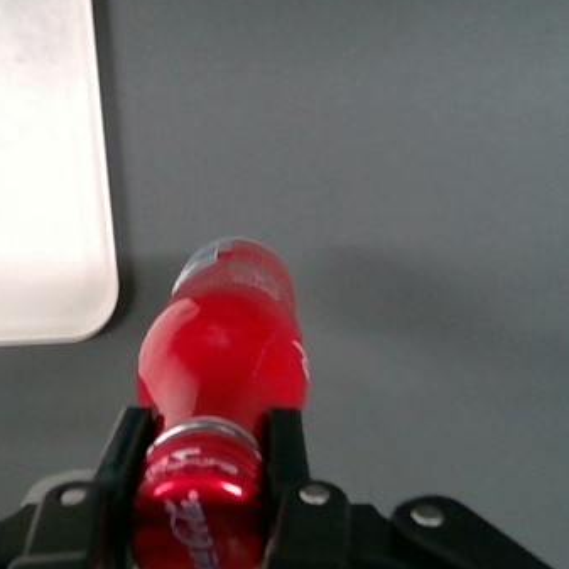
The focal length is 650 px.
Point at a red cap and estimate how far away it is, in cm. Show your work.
Location: (198, 503)
Edge pixels: (134, 508), (264, 508)
Size in the image = 264 - 134 = 130 px
True size ≈ 2.4 cm
Distance = focal length × true size / size in the image = 650 × 2.4 / 130 = 12.0 cm
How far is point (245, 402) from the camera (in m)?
0.150
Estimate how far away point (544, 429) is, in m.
0.427
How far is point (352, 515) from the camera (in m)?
0.104
